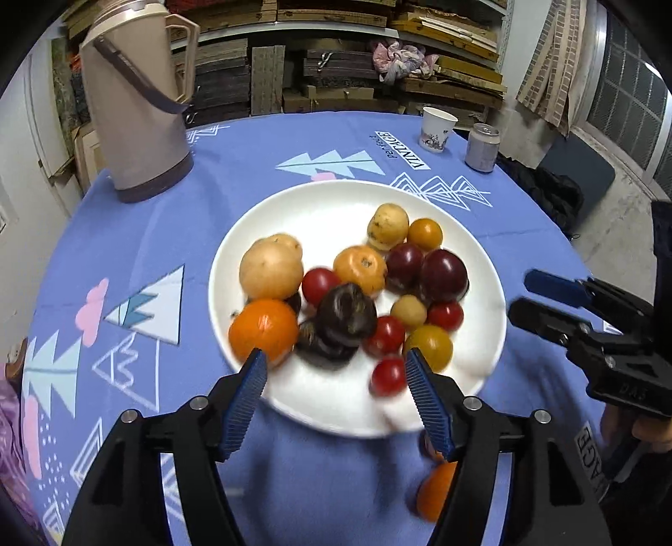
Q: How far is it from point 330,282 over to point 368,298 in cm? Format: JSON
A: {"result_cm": 2.8}
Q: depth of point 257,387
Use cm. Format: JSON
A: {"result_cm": 10.0}
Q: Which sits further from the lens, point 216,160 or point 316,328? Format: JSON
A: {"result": "point 216,160"}
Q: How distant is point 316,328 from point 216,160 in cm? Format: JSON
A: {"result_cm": 36.9}
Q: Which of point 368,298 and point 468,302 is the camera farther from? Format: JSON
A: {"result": "point 468,302"}
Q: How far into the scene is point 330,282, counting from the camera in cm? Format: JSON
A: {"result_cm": 17.8}
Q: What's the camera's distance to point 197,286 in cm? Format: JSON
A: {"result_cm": 22.5}
